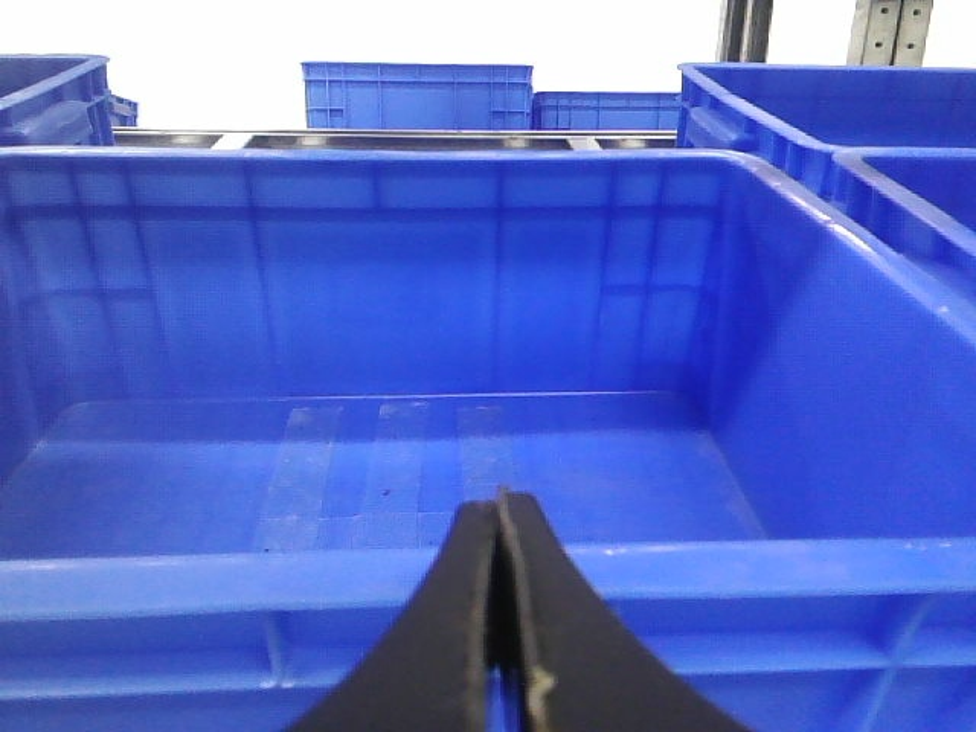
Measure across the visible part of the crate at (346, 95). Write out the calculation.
True span ≈ 43.1 cm
Opposite edges: (307, 96), (531, 96)
Span in the image = 531 − 307 = 224 px
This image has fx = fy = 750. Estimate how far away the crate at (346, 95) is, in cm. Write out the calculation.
Depth = focal length × true span ÷ span in the image = 750 × 43.1 ÷ 224 = 144.3 cm
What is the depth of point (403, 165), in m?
0.42
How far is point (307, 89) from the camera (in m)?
1.40
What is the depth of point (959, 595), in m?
0.16
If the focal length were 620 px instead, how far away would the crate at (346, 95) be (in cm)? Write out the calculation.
Depth = focal length × true span ÷ span in the image = 620 × 43.1 ÷ 224 = 119.3 cm
